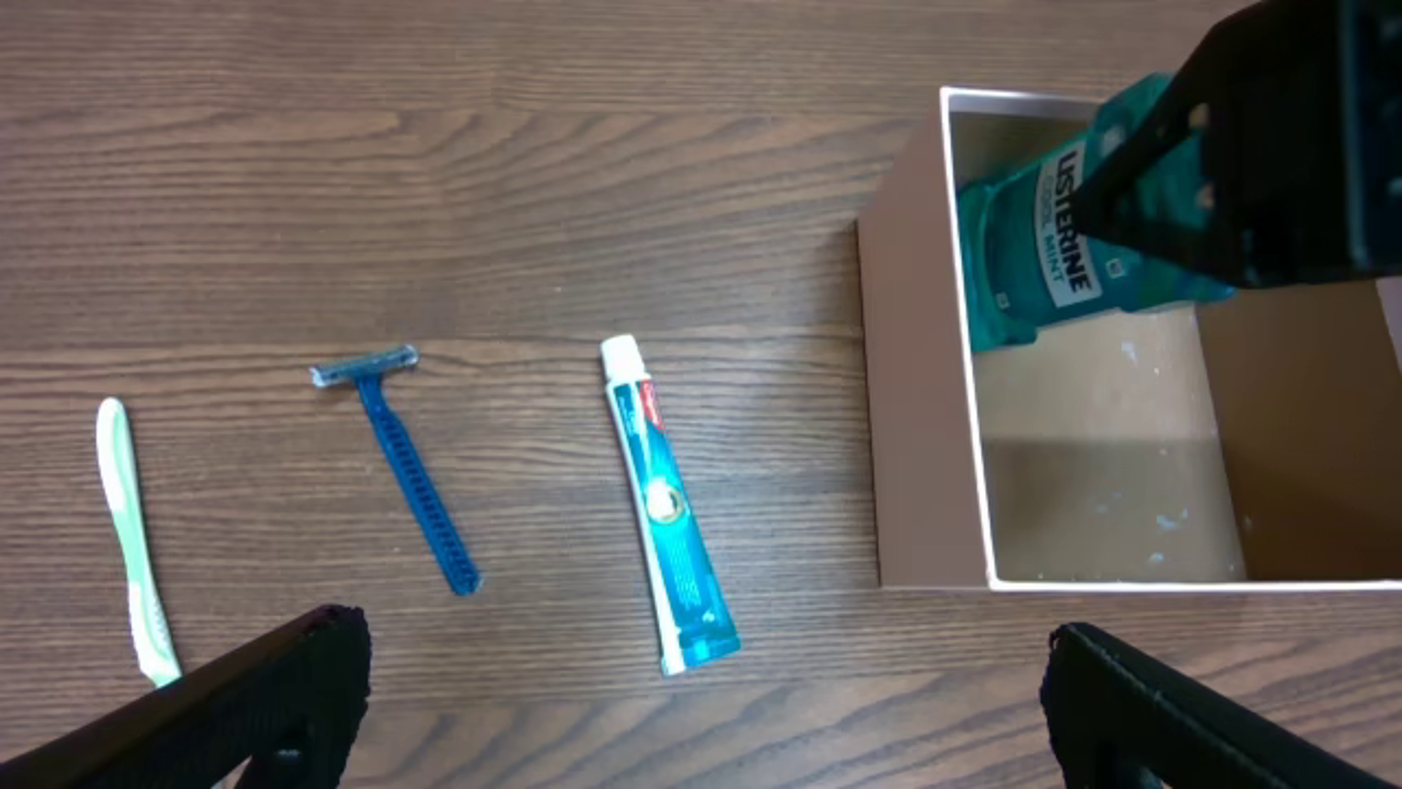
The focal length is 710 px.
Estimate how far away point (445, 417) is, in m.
0.316
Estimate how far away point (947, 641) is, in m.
0.315
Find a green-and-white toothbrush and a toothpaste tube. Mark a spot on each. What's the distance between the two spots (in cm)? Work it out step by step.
Green-and-white toothbrush: pixel (158, 660), depth ≈ 27.4 cm
Toothpaste tube: pixel (697, 634), depth ≈ 29.6 cm
Offset across the image ≈ 21.0 cm
Depth offset = 29.6 − 27.4 = 2.2 cm
Total distance = √(offset across the image² + depth offset²) = √(21.0² + 2.2²) = 21.1 cm
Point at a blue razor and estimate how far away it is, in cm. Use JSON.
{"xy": [366, 369], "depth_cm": 30.5}
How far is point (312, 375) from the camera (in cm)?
29.8
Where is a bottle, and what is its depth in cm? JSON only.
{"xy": [1048, 275], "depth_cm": 26.4}
